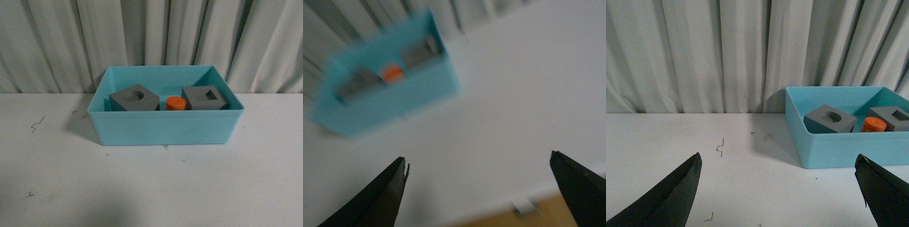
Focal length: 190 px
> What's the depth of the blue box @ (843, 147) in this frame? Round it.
In camera coordinates, the blue box @ (843, 147) has a depth of 38 centimetres.
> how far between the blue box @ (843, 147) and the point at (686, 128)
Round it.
Going straight from the blue box @ (843, 147) to the point at (686, 128) covers 41 centimetres.
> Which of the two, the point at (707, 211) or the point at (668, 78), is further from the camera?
Of the point at (707, 211) and the point at (668, 78), the one farther from the camera is the point at (668, 78).
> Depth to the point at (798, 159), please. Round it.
The z-distance from the camera to the point at (798, 159) is 45 centimetres.
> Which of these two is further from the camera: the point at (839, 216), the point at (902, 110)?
Between the point at (839, 216) and the point at (902, 110), the one lying at greater depth is the point at (902, 110).
